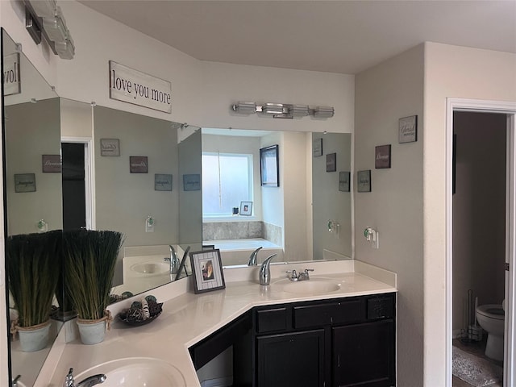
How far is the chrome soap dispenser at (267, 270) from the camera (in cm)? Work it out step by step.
Edges: (270, 254), (264, 285)
True size ~ 23.1 cm
Apparent size = sqrt((270 - 264)**2 + (285 - 254)**2) = 32 px
Focal length ~ 370 px
Distance from the camera = focal length * true size / apparent size = 370 * 23.1 / 32 = 267.1 cm
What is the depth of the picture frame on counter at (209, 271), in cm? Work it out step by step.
Edges: (203, 250), (209, 291)
True size ~ 29.0 cm
Apparent size = sqrt((209 - 203)**2 + (291 - 250)**2) = 41 px
Distance from the camera = focal length * true size / apparent size = 370 * 29.0 / 41 = 261.7 cm
